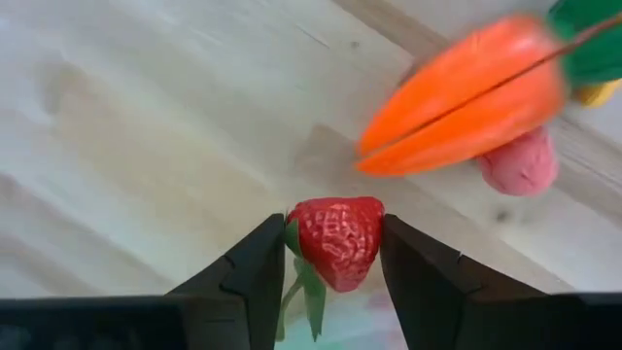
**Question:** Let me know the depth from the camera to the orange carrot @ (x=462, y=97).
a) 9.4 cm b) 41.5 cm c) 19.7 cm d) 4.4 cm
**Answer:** a) 9.4 cm

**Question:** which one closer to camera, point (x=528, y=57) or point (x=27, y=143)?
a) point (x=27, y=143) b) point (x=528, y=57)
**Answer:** b) point (x=528, y=57)

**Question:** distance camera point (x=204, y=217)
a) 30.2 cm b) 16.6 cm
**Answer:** b) 16.6 cm

